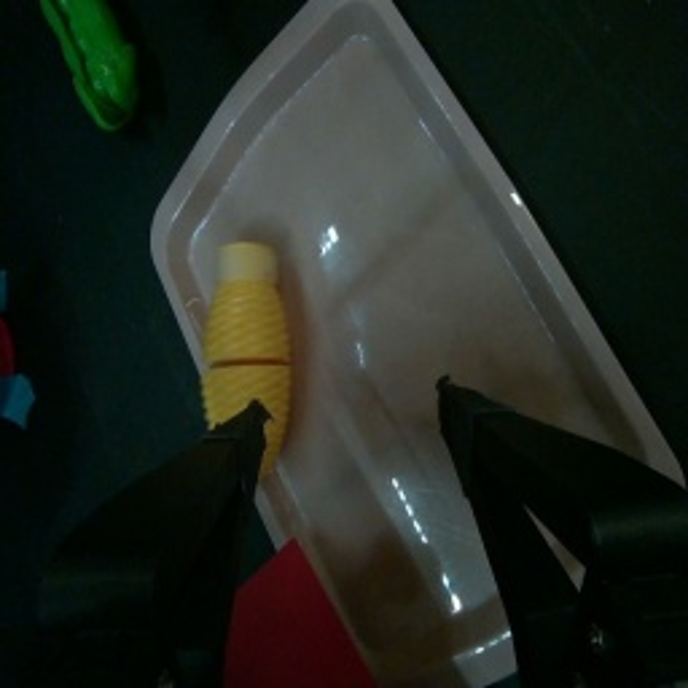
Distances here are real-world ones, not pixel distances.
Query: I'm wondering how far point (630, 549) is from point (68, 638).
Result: The direct distance between point (68, 638) and point (630, 549) works out to 0.095 metres.
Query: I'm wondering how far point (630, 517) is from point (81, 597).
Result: The direct distance between point (81, 597) and point (630, 517) works out to 0.094 metres.
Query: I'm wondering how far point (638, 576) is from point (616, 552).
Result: The direct distance between point (616, 552) and point (638, 576) works out to 0.005 metres.
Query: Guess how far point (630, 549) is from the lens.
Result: The range from the camera to point (630, 549) is 0.072 metres.
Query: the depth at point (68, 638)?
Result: Point (68, 638) has a depth from the camera of 0.069 metres.
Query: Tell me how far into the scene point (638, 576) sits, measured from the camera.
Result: The camera is separated from point (638, 576) by 0.073 metres.
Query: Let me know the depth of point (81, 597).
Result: Point (81, 597) appears at a camera distance of 0.069 metres.
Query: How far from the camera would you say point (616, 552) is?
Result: The camera is separated from point (616, 552) by 0.072 metres.
